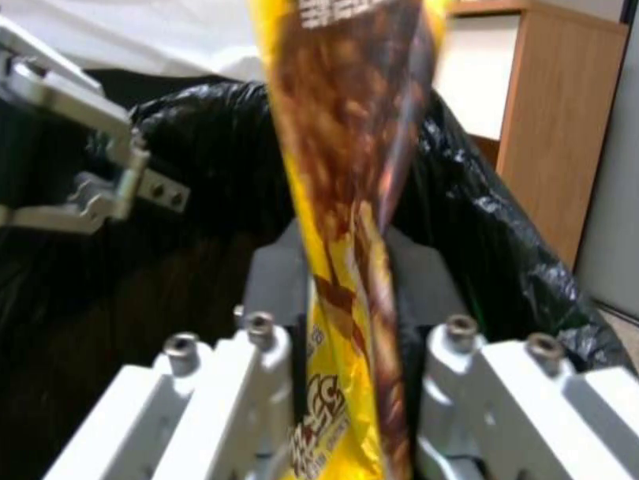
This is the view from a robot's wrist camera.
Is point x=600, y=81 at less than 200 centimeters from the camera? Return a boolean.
true

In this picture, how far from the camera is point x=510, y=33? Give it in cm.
about 60.2 centimeters

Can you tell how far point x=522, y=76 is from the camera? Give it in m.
about 0.608 meters

